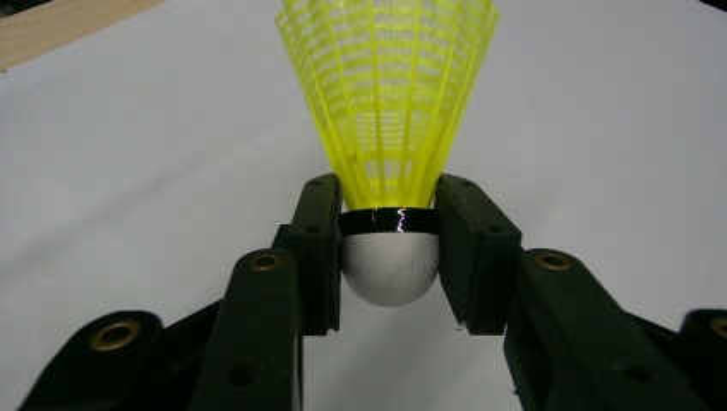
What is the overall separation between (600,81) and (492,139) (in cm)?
9.1

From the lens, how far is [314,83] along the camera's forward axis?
82mm

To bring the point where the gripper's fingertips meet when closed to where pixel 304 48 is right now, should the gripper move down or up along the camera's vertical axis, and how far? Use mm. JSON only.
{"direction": "up", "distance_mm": 42}

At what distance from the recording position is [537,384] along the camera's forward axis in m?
0.065

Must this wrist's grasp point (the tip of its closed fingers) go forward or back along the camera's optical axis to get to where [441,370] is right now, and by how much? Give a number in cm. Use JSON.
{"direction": "forward", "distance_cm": 2.6}

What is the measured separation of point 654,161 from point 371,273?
191 mm

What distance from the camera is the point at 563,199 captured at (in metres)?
0.181

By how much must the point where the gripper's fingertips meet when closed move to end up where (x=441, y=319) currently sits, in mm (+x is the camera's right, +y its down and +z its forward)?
(22, 38, 36)

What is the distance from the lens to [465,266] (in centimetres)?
7.8

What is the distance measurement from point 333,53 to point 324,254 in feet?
0.137

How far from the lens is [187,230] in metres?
0.165

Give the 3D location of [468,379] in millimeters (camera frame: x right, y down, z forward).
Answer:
(39, 65, 139)

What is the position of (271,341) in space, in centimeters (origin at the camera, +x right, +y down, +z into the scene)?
(-1.3, 1.9, 5.3)

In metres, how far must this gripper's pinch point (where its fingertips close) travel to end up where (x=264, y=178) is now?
0.091

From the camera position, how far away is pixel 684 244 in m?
0.171

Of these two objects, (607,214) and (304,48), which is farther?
(607,214)

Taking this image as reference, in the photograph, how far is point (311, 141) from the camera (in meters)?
0.193

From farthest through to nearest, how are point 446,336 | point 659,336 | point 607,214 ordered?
point 607,214
point 446,336
point 659,336

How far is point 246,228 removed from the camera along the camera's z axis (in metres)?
0.167

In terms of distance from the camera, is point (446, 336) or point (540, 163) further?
point (540, 163)

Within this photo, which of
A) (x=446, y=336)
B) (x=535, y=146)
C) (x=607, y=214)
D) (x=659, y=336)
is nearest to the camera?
(x=659, y=336)

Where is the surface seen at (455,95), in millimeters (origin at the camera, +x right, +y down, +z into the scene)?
(21, -25, 84)

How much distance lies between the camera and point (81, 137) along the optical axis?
18.8cm

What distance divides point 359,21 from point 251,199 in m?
0.117

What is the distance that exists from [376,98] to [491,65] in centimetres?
17.9

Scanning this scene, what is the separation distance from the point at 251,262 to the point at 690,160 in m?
0.235

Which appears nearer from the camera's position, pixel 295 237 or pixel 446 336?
pixel 295 237
